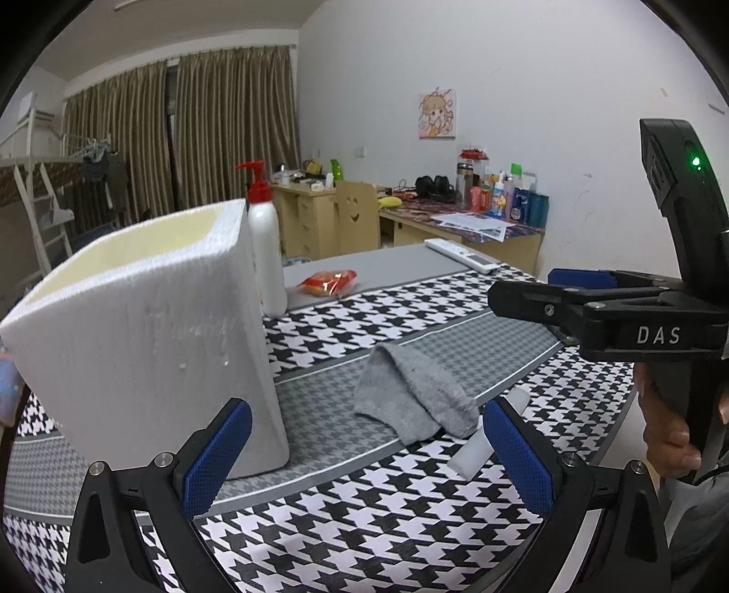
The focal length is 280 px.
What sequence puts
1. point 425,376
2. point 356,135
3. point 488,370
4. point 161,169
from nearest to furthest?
point 425,376 → point 488,370 → point 356,135 → point 161,169

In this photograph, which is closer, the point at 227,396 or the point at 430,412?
the point at 227,396

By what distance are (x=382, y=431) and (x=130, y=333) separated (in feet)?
0.623

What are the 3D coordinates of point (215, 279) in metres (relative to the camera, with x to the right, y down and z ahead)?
(-0.060, -0.015, 0.099)

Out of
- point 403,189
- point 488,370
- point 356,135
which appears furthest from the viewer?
point 356,135

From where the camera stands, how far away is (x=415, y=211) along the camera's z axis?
3.313ft

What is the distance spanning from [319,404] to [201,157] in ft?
12.282

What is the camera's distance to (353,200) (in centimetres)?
116.8

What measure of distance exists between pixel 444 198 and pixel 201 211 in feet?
4.165

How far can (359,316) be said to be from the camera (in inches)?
14.29

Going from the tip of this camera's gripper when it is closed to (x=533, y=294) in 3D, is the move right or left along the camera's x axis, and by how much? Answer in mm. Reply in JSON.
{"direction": "right", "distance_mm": 77}

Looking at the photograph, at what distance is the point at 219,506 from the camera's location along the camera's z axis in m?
0.145

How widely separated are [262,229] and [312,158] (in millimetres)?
3217

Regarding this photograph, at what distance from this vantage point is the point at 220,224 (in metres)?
0.136

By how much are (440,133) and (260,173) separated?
144.6 centimetres

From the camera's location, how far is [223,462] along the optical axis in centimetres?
7.8

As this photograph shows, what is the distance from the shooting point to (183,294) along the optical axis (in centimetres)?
9.6

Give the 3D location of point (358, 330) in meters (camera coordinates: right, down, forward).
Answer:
(-0.010, 0.016, 0.335)

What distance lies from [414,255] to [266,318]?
1.124ft

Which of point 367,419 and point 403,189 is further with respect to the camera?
point 403,189

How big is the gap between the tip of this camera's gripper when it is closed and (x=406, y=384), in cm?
10.2

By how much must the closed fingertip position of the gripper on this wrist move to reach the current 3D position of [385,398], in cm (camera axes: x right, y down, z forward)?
(1.6, 3.3, 9.7)

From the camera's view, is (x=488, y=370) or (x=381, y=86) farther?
(x=381, y=86)

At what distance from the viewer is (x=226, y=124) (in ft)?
8.465

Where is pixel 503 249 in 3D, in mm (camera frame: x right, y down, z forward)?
(460, -230, 846)

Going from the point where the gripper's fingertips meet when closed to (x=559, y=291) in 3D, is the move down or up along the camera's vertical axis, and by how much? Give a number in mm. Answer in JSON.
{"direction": "up", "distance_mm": 46}

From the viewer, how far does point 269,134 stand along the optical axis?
9.694ft
